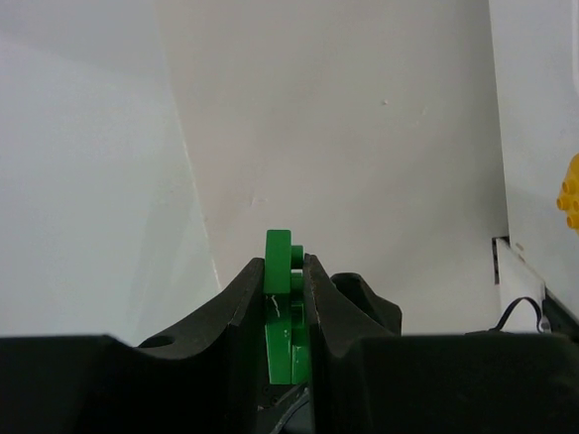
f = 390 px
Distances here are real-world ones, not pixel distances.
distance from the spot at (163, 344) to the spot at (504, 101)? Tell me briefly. Somewhere around 61.4 cm.
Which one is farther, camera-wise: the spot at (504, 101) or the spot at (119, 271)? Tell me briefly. The spot at (119, 271) sits farther back.
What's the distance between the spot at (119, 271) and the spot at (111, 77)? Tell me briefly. approx 41.7 cm
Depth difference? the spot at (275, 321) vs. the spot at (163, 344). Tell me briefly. That's about 6.5 cm.
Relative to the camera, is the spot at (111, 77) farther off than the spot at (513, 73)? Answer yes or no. Yes
